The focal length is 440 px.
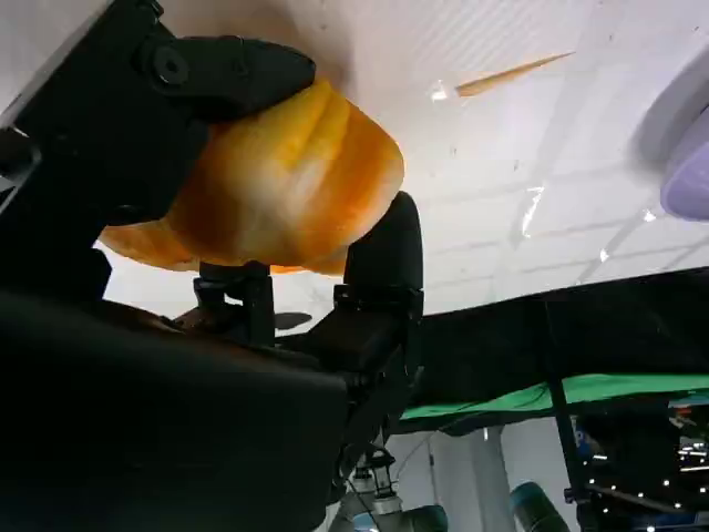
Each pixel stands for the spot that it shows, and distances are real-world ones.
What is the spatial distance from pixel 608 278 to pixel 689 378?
0.47 metres

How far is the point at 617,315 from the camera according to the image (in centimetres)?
76.8

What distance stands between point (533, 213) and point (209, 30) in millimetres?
226

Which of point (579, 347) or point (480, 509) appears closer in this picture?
point (579, 347)

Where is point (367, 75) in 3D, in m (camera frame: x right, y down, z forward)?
(0.005, -0.072, 0.159)

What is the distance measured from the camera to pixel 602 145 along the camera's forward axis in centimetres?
21.9

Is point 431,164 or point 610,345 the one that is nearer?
point 431,164

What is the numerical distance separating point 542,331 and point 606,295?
0.451 feet

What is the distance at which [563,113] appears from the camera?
0.19 m

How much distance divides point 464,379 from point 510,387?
0.257 feet

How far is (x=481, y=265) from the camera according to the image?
1.216 ft

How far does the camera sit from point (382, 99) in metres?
0.17

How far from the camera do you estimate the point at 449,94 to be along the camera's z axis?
0.567 feet

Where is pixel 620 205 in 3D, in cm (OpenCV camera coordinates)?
(17.8, -4.3, 28.8)

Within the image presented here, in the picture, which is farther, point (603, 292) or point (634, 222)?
point (603, 292)

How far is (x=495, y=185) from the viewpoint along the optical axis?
24.6cm

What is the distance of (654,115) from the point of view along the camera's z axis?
0.654ft
